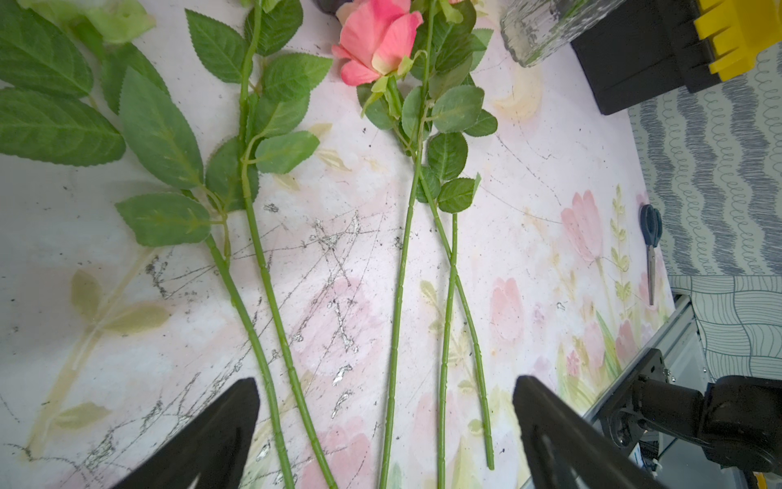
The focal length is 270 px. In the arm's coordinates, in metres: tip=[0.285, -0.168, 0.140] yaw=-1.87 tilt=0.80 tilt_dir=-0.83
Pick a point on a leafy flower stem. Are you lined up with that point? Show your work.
Leafy flower stem: at (221, 263)
Going straight down, the gripper lands at: (309, 341)
Error right in the image ≈ -0.060 m
Error up in the image ≈ 0.049 m
Image right, in the arm's axes = (cos(yaw), sin(yaw)) = (cos(-1.87), sin(-1.87)) = (-0.295, -0.956)
Image up, in the arm's axes = (-sin(yaw), cos(yaw)) = (0.956, -0.295)
Move = error right * image right + error up * image up = -0.060 * (-0.295, -0.956) + 0.049 * (0.956, -0.295) = (0.065, 0.043) m
New position = tip + move = (0.285, -0.168) + (0.065, 0.043) = (0.350, -0.125) m
Length of the move = sqrt(0.065^2 + 0.043^2) = 0.078 m
Lined up (within 0.02 m)? 0.078 >= 0.02, so no
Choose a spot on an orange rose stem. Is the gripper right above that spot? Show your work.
Orange rose stem: at (452, 277)
Going straight down, the gripper lands at: (309, 341)
Error right in the image ≈ 0.131 m
Error up in the image ≈ 0.047 m
Image right, in the arm's axes = (cos(yaw), sin(yaw)) = (cos(-1.87), sin(-1.87)) = (-0.295, -0.956)
Image up, in the arm's axes = (-sin(yaw), cos(yaw)) = (0.956, -0.295)
Move = error right * image right + error up * image up = 0.131 * (-0.295, -0.956) + 0.047 * (0.956, -0.295) = (0.006, -0.139) m
New position = tip + move = (0.285, -0.168) + (0.006, -0.139) = (0.291, -0.307) m
Length of the move = sqrt(0.006^2 + (-0.139)^2) = 0.139 m
Lined up (within 0.02 m)? 0.139 >= 0.02, so no
